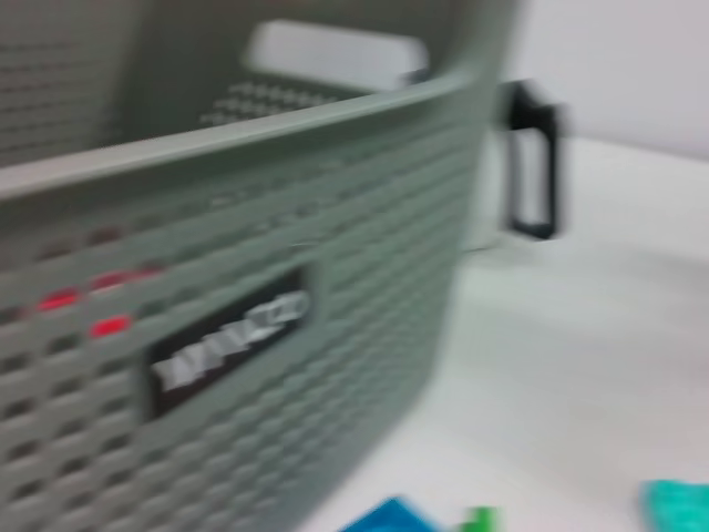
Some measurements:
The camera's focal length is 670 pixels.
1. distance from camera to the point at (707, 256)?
51.0 cm
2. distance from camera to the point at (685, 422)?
32.9 cm
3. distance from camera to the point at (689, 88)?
75.1 cm
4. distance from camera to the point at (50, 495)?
14.8 cm
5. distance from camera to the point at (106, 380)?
14.9 cm
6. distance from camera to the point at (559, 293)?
44.6 cm
